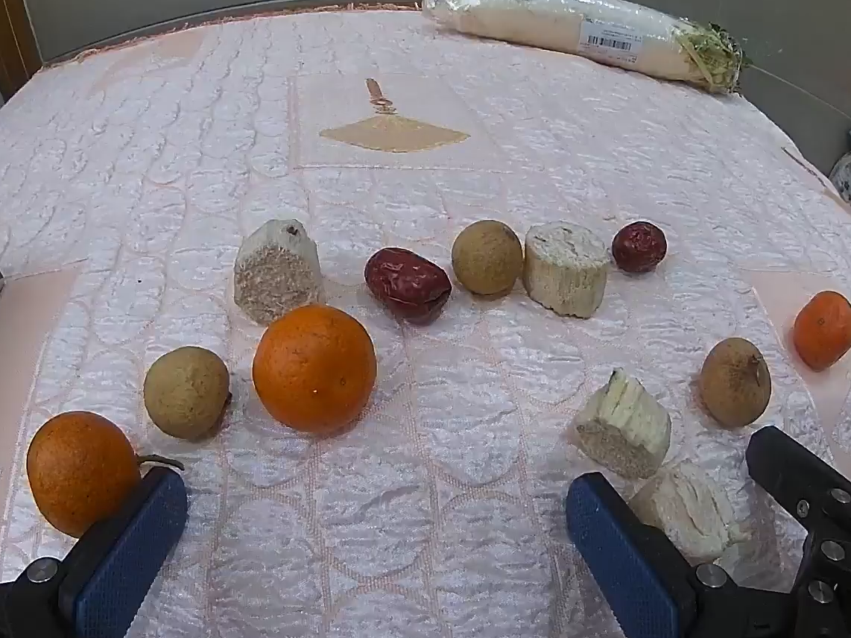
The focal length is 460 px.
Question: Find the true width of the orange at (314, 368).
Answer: 30 millimeters.

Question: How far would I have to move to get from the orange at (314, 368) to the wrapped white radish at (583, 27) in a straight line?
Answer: 386 millimeters.

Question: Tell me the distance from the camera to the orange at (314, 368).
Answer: 105 millimeters.

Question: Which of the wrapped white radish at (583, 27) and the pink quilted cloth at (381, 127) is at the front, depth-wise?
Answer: The pink quilted cloth.

